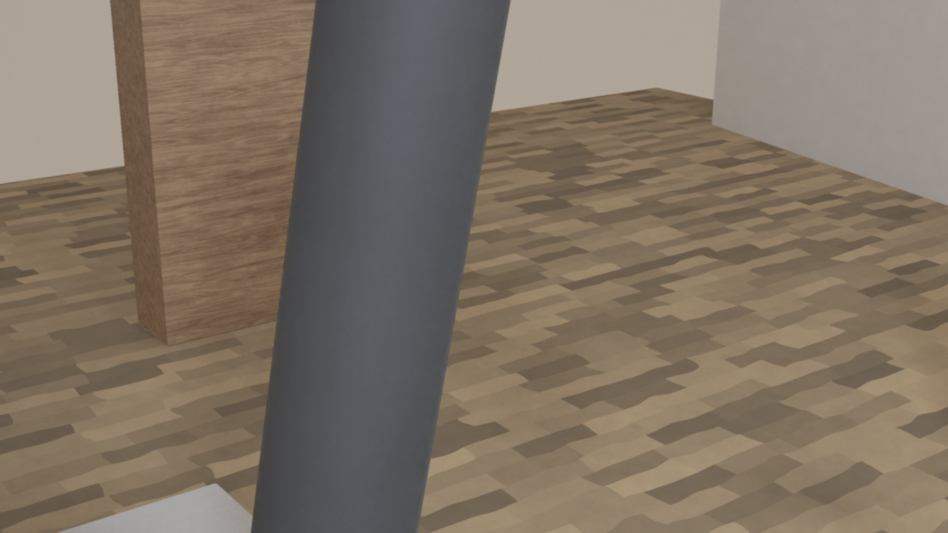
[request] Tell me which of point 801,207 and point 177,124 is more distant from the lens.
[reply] point 801,207
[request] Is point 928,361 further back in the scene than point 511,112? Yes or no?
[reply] no
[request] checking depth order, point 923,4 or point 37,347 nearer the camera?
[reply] point 37,347
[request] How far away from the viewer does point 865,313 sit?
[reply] around 3.32 metres
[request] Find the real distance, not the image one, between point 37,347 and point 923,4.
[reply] around 3.17 metres
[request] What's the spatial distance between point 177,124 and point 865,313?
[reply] around 1.87 metres
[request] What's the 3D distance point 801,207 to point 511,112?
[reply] around 1.89 metres
